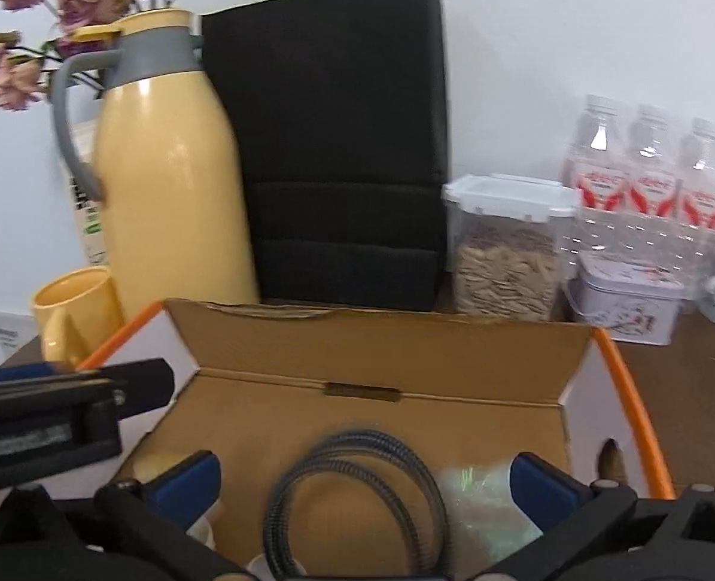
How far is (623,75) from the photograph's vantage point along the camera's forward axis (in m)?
0.389

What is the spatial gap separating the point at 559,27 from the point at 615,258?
10.34 inches

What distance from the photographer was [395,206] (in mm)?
419

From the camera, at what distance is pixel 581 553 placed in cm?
5.8

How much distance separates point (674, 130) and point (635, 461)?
408 mm

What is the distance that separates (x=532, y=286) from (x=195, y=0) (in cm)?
55.5

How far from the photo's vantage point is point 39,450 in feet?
0.257

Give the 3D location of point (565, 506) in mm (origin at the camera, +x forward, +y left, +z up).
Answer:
(89, -50, -50)

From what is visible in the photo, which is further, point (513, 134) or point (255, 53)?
point (513, 134)

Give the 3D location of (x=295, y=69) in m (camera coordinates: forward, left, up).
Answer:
(0.400, 0.061, 0.221)

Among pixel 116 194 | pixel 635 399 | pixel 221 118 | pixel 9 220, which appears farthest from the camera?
pixel 9 220

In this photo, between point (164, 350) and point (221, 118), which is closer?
point (164, 350)

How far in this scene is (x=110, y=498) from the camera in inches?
2.91

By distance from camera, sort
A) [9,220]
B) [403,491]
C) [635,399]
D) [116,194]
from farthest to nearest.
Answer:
[9,220], [116,194], [403,491], [635,399]

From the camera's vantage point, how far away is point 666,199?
0.383 m

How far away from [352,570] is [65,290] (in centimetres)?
40.9

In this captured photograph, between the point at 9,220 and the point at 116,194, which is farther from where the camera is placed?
the point at 9,220

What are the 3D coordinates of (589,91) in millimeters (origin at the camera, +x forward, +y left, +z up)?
(411, -251, 229)

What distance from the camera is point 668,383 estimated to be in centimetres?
31.3

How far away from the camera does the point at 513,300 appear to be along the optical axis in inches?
15.60

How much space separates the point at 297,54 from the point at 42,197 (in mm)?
654

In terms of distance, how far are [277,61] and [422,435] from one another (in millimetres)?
371

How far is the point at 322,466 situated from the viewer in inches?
10.31
